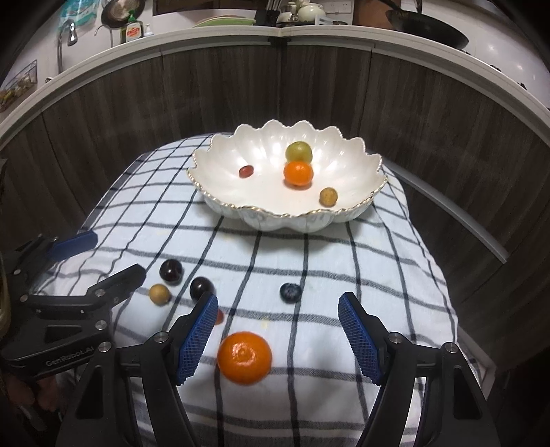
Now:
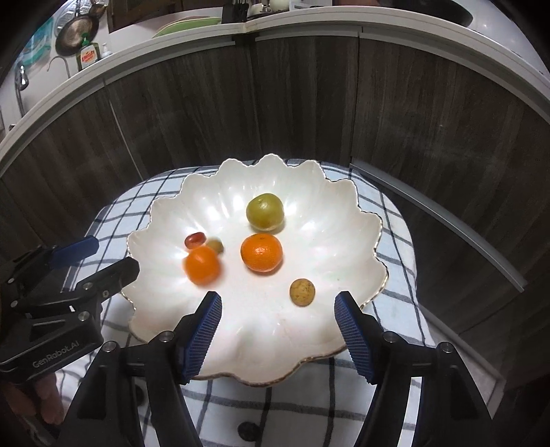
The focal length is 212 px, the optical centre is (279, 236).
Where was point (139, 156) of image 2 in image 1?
[176, 122]
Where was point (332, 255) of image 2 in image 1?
[347, 184]
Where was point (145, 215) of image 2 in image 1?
[189, 158]
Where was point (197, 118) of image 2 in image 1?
[230, 101]
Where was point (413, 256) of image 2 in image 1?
[404, 199]
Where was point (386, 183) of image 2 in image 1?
hidden
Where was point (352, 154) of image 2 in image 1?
hidden
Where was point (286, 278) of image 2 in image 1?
[315, 192]
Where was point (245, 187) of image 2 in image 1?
[283, 138]
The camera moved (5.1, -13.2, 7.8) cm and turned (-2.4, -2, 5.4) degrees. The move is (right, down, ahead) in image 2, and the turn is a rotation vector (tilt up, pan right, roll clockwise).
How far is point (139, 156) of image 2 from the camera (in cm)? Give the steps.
Match in image 1: (176, 122)
Lens distortion: too large to triangulate
Depth ≈ 46.9 cm
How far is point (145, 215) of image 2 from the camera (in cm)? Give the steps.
Match in image 1: (189, 158)
Lens distortion: too large to triangulate
Depth ≈ 33.2 cm
